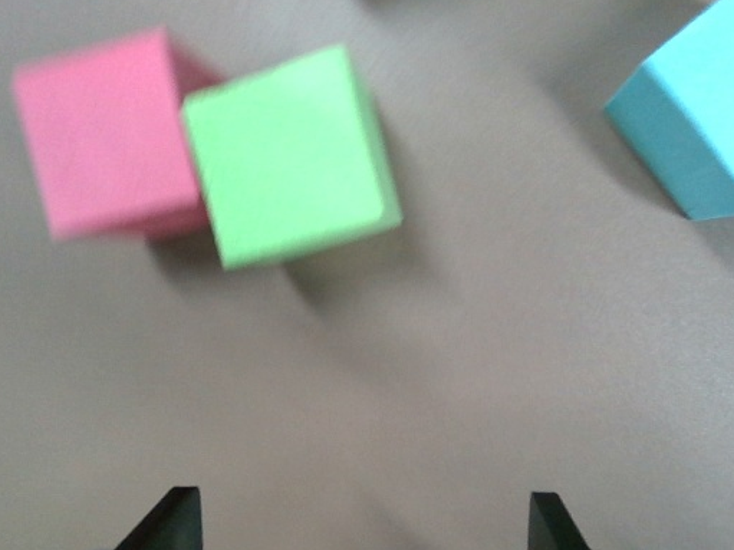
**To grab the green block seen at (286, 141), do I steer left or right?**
Left.

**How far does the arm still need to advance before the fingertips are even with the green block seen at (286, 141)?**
0.037 m.

